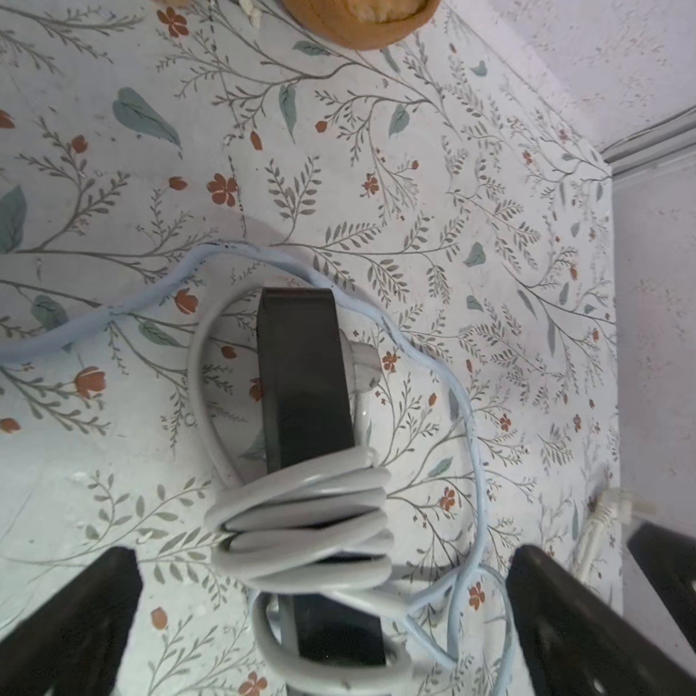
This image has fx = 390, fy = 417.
The black power strip seen at (333, 634) — depth in mm? Just the number.
129
What lateral and vertical jog brings the TCP onto the line toward the black power strip seen at (333, 634) in mm?
1 to the right, then 51 down
